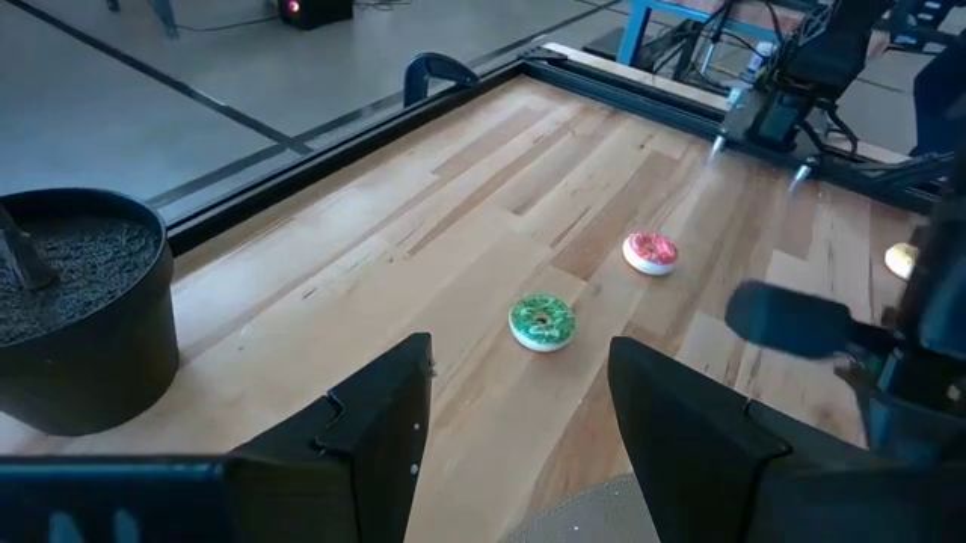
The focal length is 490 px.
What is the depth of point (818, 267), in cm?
47.8
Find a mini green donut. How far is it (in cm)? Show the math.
Location: (541, 315)
Opposite edges: (509, 323), (574, 323)
Size in the image = 574 - 509 = 65 px
Actual size ≈ 4.8 cm
Depth = focal length × actual size / size in the image = 490 × 4.8 / 65 = 36.2 cm
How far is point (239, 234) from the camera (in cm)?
41.3
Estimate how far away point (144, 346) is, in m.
0.260
